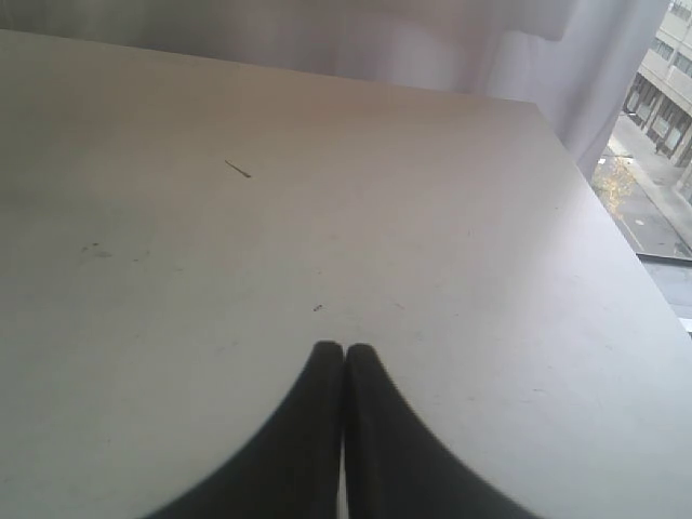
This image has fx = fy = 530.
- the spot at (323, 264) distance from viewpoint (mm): 344
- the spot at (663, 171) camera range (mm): 2200
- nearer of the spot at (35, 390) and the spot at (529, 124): spot at (35, 390)
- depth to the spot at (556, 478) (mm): 234
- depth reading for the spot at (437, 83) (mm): 698
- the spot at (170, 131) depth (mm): 480
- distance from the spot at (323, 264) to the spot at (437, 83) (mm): 436
